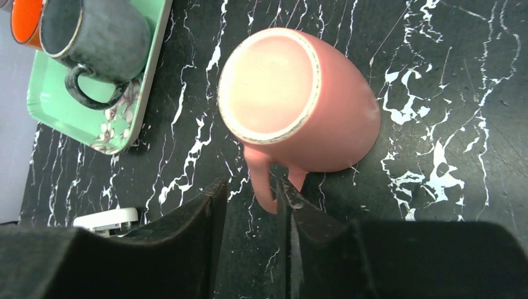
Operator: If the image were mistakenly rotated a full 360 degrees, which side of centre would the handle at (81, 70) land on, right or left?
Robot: Left.
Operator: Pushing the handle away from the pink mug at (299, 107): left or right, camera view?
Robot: Left.
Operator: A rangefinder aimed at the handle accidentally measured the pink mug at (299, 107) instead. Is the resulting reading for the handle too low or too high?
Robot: Too low.
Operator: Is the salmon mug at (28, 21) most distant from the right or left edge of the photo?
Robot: Right.
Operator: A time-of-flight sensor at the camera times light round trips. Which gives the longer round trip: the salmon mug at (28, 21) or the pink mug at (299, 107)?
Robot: The salmon mug.
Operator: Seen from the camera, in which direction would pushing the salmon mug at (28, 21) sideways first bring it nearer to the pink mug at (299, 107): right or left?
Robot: Right.
